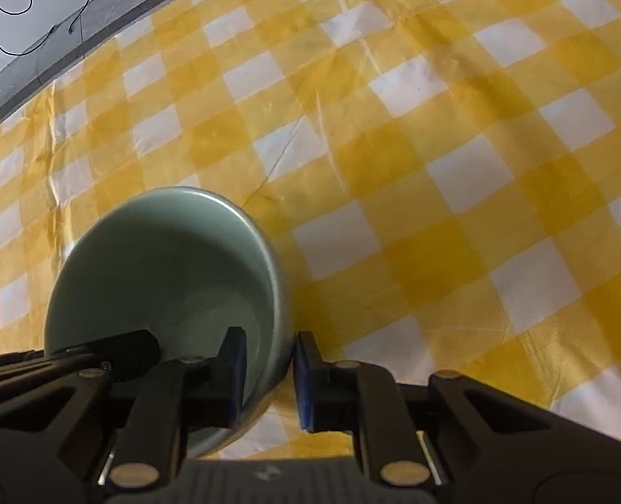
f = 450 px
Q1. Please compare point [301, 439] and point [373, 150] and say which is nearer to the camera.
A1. point [301, 439]

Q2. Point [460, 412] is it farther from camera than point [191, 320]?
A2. No.

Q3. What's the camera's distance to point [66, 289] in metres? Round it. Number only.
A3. 0.15

